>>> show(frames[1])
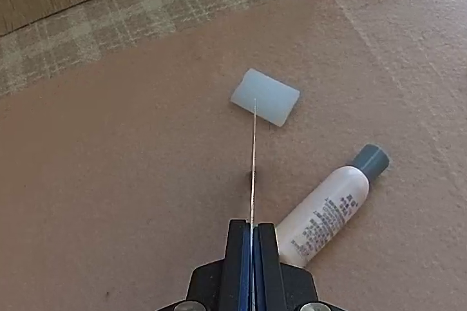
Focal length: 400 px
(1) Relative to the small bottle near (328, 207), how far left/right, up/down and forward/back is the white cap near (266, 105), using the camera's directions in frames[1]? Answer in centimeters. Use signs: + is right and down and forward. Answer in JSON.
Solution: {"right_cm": -2.5, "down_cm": -4.4, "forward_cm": 2.9}
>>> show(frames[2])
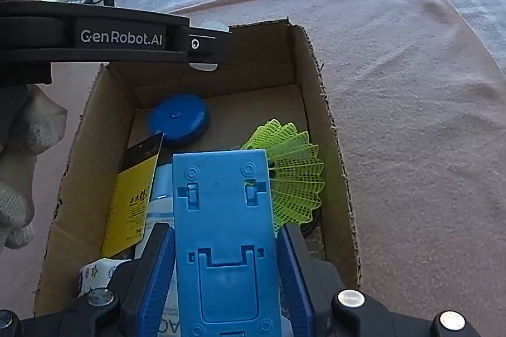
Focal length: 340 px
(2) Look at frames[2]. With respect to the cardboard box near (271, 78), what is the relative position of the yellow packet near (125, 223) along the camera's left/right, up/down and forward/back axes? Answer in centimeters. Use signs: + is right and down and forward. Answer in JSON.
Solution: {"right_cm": -10.6, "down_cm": 10.9, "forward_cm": -5.7}
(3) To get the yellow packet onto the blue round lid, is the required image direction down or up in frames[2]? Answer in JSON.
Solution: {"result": "up"}
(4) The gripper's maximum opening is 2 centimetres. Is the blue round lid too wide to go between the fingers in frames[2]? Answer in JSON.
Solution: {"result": true}
